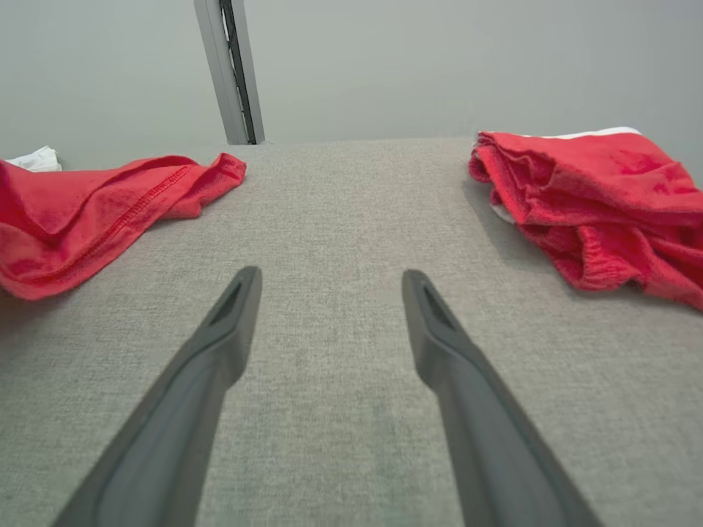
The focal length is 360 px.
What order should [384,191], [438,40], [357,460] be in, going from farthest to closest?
[438,40], [384,191], [357,460]

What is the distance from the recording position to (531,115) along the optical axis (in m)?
0.640

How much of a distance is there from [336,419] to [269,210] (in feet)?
0.512

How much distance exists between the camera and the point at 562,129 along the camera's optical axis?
657 millimetres

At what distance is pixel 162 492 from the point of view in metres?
0.055

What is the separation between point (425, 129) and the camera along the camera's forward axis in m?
0.653

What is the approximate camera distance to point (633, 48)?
573 millimetres

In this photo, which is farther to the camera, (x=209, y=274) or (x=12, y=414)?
(x=209, y=274)

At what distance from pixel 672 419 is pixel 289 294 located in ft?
0.562

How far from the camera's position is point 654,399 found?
0.148 metres

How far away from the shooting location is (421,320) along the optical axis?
89mm

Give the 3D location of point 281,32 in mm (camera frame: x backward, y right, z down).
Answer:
(-550, -110, -362)

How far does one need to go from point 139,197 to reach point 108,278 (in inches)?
2.23

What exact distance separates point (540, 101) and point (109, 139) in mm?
770

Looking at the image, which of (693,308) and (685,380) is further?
(693,308)

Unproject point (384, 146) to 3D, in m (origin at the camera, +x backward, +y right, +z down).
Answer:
(-0.357, 0.033, -0.117)

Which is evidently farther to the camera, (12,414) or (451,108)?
(451,108)

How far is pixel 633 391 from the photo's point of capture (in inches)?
5.94

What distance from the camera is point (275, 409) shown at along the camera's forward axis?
0.469 feet

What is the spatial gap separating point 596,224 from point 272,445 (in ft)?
0.592

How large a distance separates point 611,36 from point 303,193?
616mm

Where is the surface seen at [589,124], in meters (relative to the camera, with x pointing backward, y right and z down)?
(-0.653, 0.429, -0.250)

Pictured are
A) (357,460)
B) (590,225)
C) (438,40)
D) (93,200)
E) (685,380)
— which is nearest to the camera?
(357,460)
